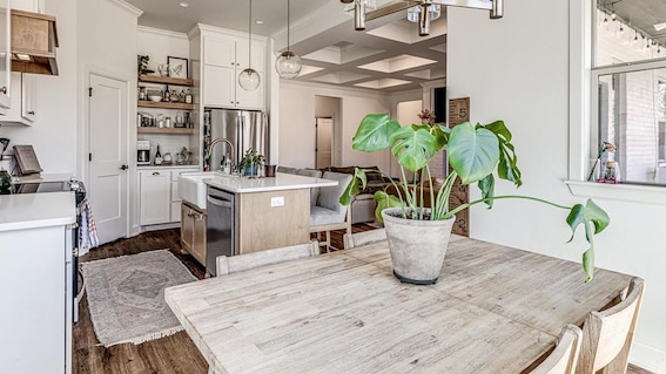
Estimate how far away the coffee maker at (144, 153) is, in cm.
530.5
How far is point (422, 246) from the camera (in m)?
1.266
